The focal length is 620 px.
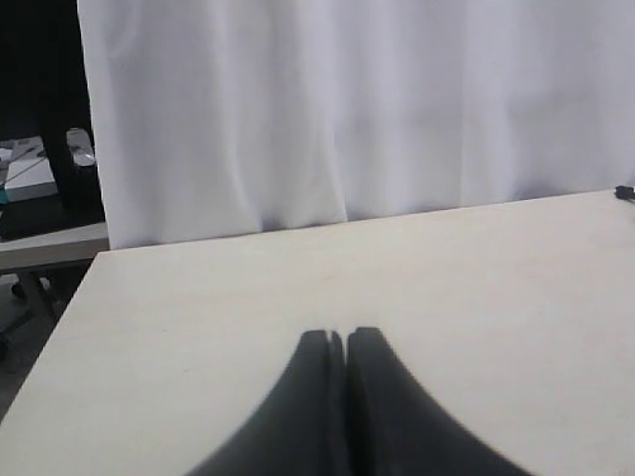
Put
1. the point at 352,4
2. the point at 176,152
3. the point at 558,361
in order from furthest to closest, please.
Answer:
the point at 176,152 → the point at 352,4 → the point at 558,361

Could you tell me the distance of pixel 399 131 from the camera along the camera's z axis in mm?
677

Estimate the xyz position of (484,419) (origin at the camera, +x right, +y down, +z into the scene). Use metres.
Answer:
(0.110, 0.119, 0.408)

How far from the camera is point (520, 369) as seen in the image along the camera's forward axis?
1.476 feet

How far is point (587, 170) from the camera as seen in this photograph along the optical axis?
0.72 metres

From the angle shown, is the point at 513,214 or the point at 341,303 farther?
the point at 513,214

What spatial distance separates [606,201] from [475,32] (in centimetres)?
24.0

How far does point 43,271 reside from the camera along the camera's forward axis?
0.83 m

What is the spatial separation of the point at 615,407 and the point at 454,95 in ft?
1.22

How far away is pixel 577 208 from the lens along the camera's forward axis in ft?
2.24

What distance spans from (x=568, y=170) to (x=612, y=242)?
14.1 cm

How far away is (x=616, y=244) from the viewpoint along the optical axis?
1.969ft

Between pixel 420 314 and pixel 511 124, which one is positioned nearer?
pixel 420 314

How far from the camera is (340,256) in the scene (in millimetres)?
641

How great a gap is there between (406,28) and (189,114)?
0.780 feet

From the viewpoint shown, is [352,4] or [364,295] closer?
[364,295]

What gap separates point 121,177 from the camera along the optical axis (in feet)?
2.23

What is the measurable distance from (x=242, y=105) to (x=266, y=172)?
0.259 feet

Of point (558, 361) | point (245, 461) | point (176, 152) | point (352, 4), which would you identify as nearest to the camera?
point (245, 461)

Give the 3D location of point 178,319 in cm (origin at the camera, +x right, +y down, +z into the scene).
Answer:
(-12.4, 7.3, 56.3)

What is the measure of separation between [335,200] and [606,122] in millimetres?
317

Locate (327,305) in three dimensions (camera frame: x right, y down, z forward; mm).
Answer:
(9, 61, 555)

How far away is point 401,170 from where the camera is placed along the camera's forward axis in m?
0.70
